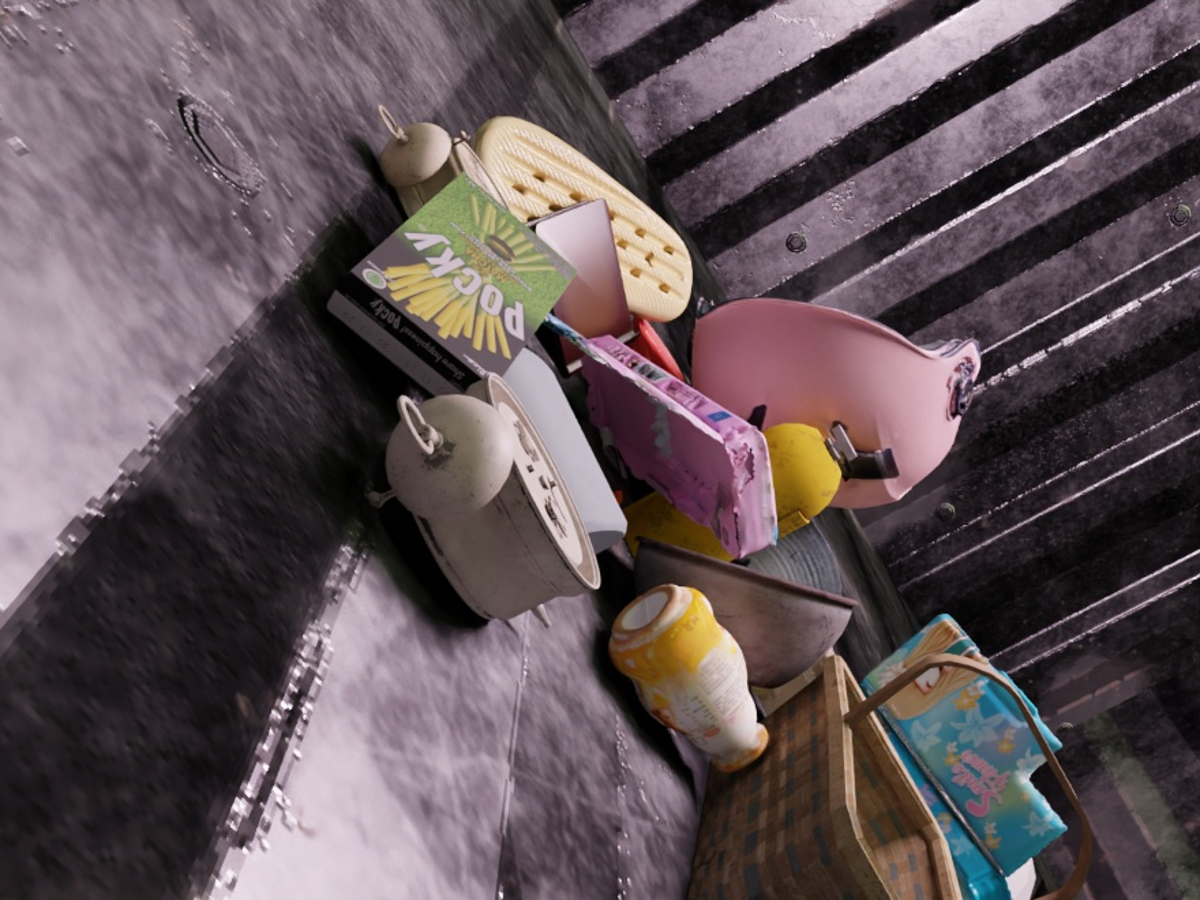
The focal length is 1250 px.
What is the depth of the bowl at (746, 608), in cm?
78.1
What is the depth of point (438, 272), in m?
0.612
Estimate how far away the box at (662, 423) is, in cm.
80.5
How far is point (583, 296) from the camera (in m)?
0.936
